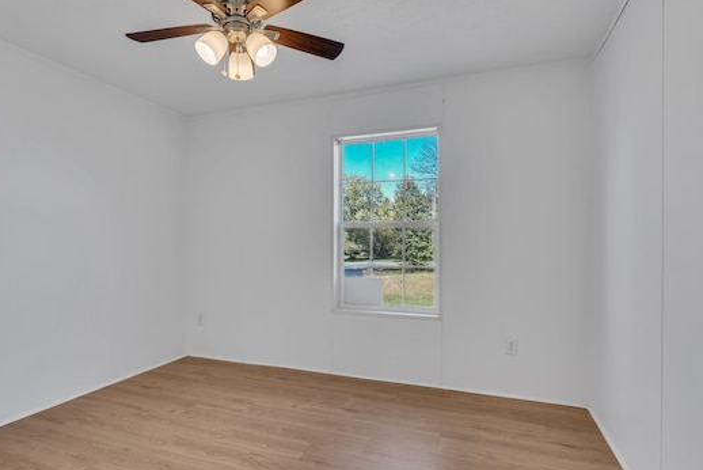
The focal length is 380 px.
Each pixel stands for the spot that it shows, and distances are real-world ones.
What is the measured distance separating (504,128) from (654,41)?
52.0 inches

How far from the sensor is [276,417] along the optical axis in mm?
2665

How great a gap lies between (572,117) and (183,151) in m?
3.70

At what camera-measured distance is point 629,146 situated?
2151 millimetres

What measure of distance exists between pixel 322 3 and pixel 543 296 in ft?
8.48

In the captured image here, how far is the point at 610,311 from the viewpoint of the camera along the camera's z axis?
245 centimetres

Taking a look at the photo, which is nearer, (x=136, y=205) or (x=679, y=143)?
(x=679, y=143)

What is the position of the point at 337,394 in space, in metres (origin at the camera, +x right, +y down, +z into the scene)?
(-0.12, 1.31, 3.10)

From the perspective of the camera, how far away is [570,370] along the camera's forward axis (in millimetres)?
2959

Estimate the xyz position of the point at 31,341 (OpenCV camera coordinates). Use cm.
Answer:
(-233, 78, 264)

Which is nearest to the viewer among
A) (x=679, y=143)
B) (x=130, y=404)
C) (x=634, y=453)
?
(x=679, y=143)

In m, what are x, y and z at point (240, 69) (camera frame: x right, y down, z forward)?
(-0.57, -0.84, 1.94)

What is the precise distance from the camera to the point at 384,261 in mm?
3575

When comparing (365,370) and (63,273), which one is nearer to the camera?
(63,273)

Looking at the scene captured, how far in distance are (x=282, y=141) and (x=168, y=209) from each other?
1.41 metres

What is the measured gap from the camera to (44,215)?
8.99 feet

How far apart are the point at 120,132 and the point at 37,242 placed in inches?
47.7

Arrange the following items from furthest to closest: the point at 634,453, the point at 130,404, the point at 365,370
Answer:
1. the point at 365,370
2. the point at 130,404
3. the point at 634,453

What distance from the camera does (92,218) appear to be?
312cm

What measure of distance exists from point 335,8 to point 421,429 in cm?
268

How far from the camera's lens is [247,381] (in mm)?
3373

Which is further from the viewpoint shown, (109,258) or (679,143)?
(109,258)

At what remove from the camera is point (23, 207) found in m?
2.61
